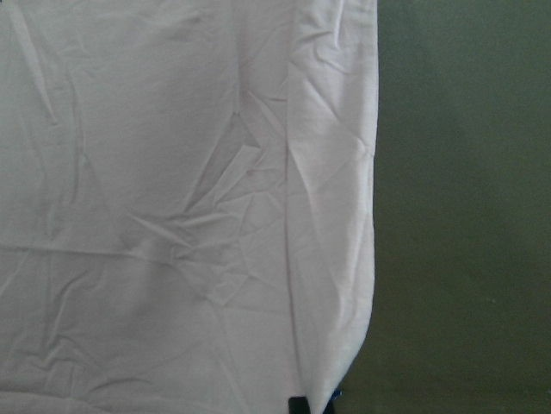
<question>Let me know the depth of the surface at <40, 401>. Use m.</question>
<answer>0.268m</answer>
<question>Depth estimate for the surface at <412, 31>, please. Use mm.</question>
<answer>248mm</answer>
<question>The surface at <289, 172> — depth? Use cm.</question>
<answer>23.7cm</answer>
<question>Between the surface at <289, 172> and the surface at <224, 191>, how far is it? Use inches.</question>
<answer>2.0in</answer>
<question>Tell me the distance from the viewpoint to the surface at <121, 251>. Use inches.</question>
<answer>10.8in</answer>
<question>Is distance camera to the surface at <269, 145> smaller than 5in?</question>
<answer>nope</answer>
